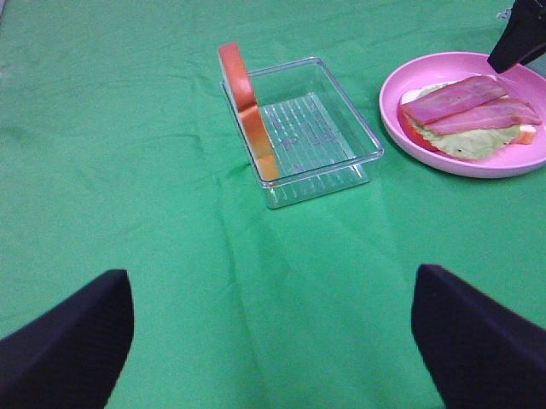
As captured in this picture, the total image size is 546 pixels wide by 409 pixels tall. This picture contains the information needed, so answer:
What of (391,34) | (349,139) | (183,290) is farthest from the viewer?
(391,34)

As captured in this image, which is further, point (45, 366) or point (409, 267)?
point (409, 267)

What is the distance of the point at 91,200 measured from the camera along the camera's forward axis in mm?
476

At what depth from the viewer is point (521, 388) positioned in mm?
74

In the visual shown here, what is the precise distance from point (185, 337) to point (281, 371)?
87 millimetres

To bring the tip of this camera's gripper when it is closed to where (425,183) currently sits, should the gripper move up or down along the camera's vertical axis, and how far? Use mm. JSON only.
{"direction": "up", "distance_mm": 34}

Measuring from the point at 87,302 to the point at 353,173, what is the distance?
0.38m

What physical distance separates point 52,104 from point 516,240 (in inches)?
23.65

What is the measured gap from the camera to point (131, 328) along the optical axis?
121 millimetres

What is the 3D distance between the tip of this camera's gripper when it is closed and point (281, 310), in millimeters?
266

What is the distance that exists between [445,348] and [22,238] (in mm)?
461

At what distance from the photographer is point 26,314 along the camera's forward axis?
39.0cm

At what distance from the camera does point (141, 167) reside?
19.91 inches

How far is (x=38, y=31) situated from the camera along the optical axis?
745 mm

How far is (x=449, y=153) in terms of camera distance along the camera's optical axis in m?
0.46

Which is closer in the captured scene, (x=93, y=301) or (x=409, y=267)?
(x=93, y=301)

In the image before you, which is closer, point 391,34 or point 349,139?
point 349,139

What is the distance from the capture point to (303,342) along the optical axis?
0.36m

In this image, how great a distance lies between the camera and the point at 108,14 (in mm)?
768

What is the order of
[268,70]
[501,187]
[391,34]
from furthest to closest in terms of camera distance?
[391,34] > [268,70] > [501,187]

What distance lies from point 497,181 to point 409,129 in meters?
0.11

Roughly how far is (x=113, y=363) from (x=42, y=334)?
1.15 inches

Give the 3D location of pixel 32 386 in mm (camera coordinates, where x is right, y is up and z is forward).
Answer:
(-41, -34, 72)

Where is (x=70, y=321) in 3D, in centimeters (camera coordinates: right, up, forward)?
(-4.2, -2.8, 8.8)

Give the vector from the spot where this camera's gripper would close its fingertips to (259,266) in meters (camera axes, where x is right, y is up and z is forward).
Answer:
(-0.011, -0.046, 0.285)

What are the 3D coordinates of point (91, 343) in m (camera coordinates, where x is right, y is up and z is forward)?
(-0.040, -0.036, 0.095)

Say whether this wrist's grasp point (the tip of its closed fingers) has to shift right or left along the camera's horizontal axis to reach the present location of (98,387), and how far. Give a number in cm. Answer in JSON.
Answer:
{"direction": "left", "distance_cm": 4.0}
